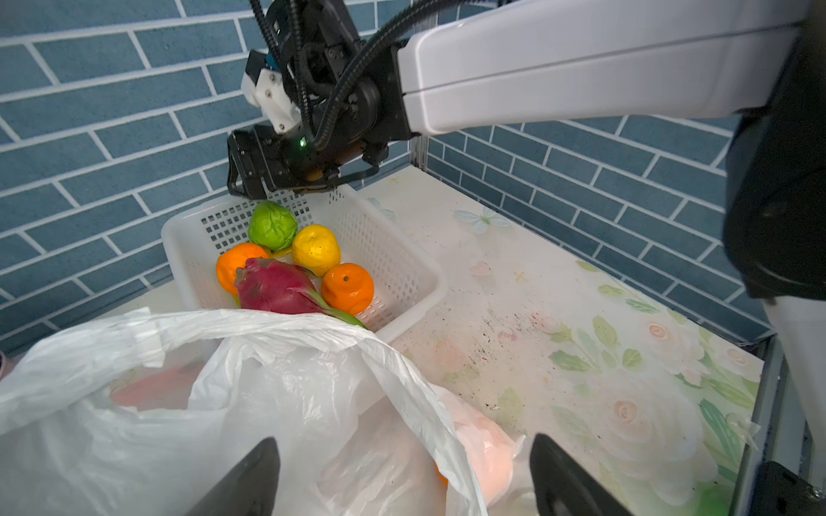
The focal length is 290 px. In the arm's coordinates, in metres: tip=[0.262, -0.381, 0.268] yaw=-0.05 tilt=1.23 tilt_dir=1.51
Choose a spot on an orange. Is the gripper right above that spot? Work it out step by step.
Orange: at (348, 287)
Where the gripper would land: below the image
Error right in the image ≈ -0.063 m
Error up in the image ≈ 0.249 m
Image right, in the arm's axes = (cos(yaw), sin(yaw)) = (cos(-0.05), sin(-0.05)) = (0.999, -0.050)
Image up, in the arm's axes = (-sin(yaw), cos(yaw)) = (0.050, 0.999)
Move = error right × image right + error up × image up = -0.063 × (0.999, -0.050) + 0.249 × (0.050, 0.999) = (-0.050, 0.252) m
New position = tip + move = (0.262, -0.381) + (-0.050, 0.252) = (0.212, -0.129) m
Distance to move = √((-0.050)² + 0.252²) = 0.257 m
Lined up (within 0.02 m)? 0.257 ≥ 0.02, so no
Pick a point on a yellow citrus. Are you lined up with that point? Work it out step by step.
Yellow citrus: at (316, 251)
Where the gripper would land: below the image
Error right in the image ≈ -0.116 m
Error up in the image ≈ 0.304 m
Image right, in the arm's axes = (cos(yaw), sin(yaw)) = (cos(-0.05), sin(-0.05)) = (0.999, -0.050)
Image up, in the arm's axes = (-sin(yaw), cos(yaw)) = (0.050, 0.999)
Move = error right × image right + error up × image up = -0.116 × (0.999, -0.050) + 0.304 × (0.050, 0.999) = (-0.101, 0.309) m
New position = tip + move = (0.262, -0.381) + (-0.101, 0.309) = (0.161, -0.072) m
Distance to move = √((-0.101)² + 0.309²) = 0.325 m
Lined up (within 0.02 m)? 0.325 ≥ 0.02, so no
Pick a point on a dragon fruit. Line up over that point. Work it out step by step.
Dragon fruit: at (273, 285)
Where the gripper would land: below the image
Error right in the image ≈ -0.148 m
Error up in the image ≈ 0.218 m
Image right, in the arm's axes = (cos(yaw), sin(yaw)) = (cos(-0.05), sin(-0.05)) = (0.999, -0.050)
Image up, in the arm's axes = (-sin(yaw), cos(yaw)) = (0.050, 0.999)
Move = error right × image right + error up × image up = -0.148 × (0.999, -0.050) + 0.218 × (0.050, 0.999) = (-0.137, 0.225) m
New position = tip + move = (0.262, -0.381) + (-0.137, 0.225) = (0.125, -0.156) m
Distance to move = √((-0.137)² + 0.225²) = 0.263 m
Lined up to begin with (within 0.02 m)? 0.263 ≥ 0.02, so no
